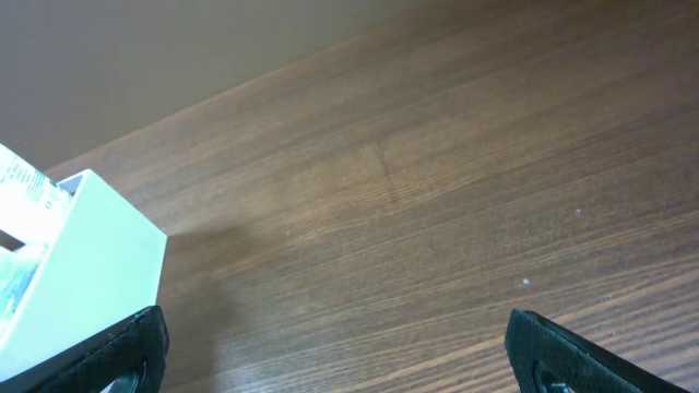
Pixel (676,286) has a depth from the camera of 7.8 in.
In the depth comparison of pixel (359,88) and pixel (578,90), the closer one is pixel (578,90).
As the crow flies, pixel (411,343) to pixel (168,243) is 10.7 in.
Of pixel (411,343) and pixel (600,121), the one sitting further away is pixel (600,121).
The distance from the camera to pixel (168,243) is 14.5 in.
